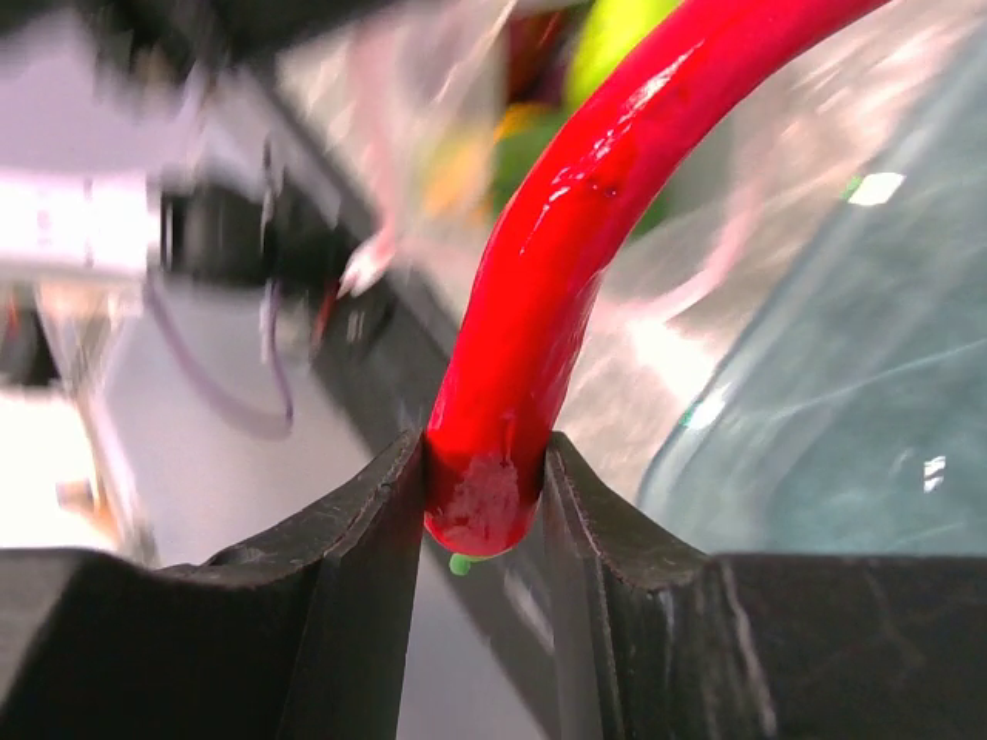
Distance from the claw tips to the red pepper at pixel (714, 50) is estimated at 9.6 cm.
